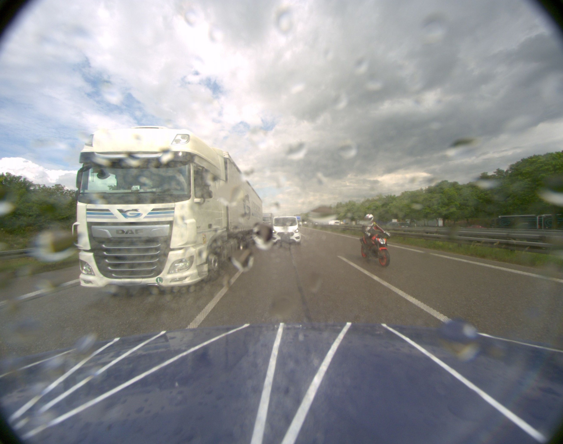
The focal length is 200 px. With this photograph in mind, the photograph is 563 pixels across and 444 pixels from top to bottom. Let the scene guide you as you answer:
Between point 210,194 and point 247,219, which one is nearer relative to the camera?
point 210,194

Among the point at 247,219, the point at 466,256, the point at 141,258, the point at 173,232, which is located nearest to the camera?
the point at 141,258

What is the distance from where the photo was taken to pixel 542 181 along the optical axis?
30.2 meters

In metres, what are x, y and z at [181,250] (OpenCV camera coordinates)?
(-2.04, 0.53, 3.99)

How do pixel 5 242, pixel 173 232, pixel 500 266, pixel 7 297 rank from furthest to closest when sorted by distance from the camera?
1. pixel 5 242
2. pixel 500 266
3. pixel 7 297
4. pixel 173 232

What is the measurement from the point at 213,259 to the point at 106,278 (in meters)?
2.16

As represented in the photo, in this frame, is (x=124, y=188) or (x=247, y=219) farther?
(x=247, y=219)

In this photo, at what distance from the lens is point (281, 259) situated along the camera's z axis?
874 centimetres

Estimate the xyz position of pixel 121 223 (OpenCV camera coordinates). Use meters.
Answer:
(-3.18, -0.02, 3.92)

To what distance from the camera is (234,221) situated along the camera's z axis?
25.5 ft

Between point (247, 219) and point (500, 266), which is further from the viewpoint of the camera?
point (247, 219)

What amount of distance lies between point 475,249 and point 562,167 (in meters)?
36.8

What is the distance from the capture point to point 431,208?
46.9 metres

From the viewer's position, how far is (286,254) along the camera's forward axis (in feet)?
32.8

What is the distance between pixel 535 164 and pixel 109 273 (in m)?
51.9

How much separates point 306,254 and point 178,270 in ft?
21.6

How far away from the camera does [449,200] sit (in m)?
45.4

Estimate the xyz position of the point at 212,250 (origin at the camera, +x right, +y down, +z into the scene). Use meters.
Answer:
(-1.99, 0.75, 5.62)

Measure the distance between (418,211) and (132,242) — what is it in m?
67.2

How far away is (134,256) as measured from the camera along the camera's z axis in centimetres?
388

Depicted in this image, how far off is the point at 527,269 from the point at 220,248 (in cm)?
918

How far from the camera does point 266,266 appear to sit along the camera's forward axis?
7660 mm

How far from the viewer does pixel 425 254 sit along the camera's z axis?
8852 mm
